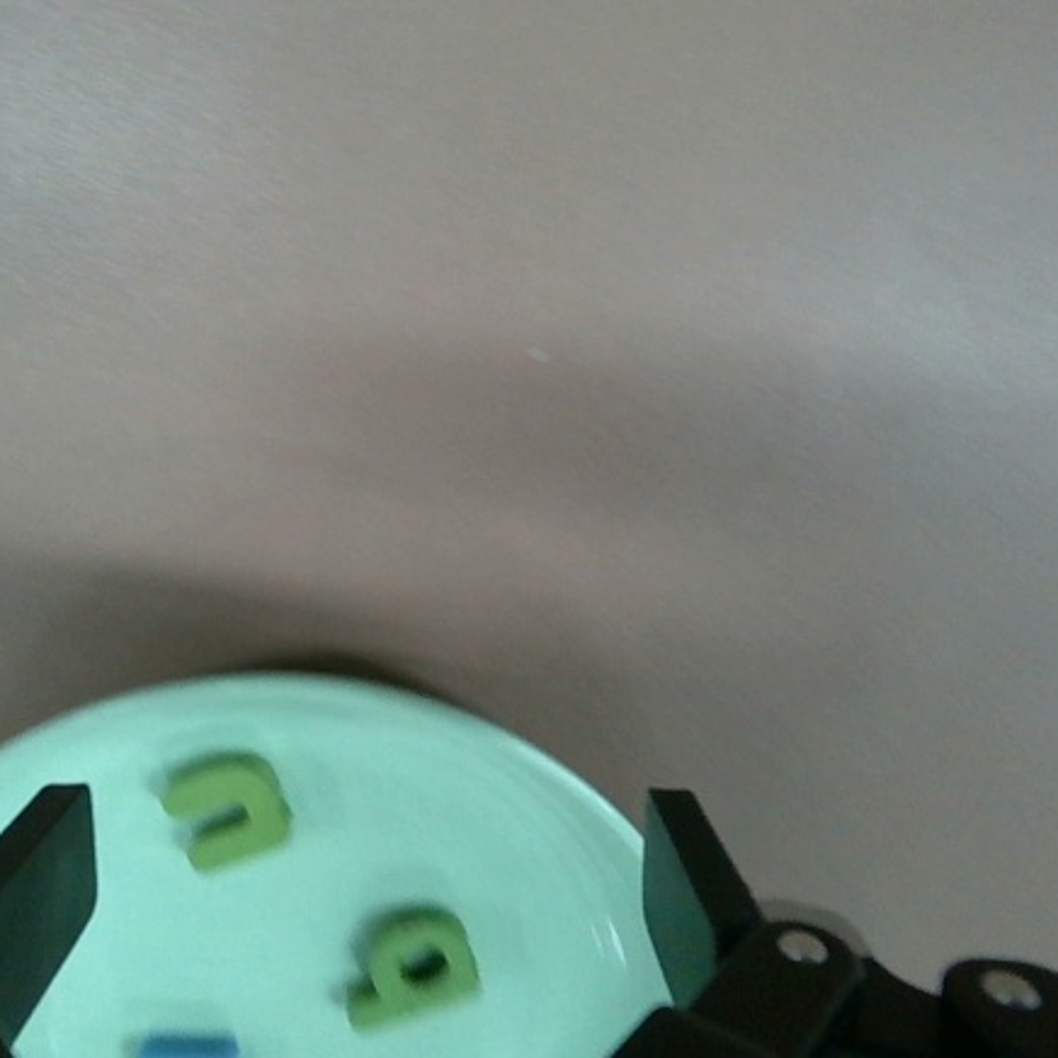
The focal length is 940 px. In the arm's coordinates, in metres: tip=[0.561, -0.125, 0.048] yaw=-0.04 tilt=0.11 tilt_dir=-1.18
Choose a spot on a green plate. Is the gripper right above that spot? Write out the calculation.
Green plate: at (416, 801)
Where the gripper would land: (372, 726)
Error right in the image ≈ 0.010 m
Error up in the image ≈ -0.022 m
Image right, in the arm's axes = (cos(yaw), sin(yaw)) = (cos(-0.04), sin(-0.04)) = (0.999, -0.040)
Image up, in the arm's axes = (-sin(yaw), cos(yaw)) = (0.040, 0.999)
Move = error right · image right + error up · image up = 0.010 · (0.999, -0.040) + (-0.022) · (0.040, 0.999) = (0.009, -0.022) m
Goal = tip + move = (0.561, -0.125) + (0.009, -0.022) = (0.570, -0.147) m
Distance to move = √(0.009² + (-0.022)²) = 0.024 m
Lined up (within 0.02 m)? 0.024 ≥ 0.02, so no
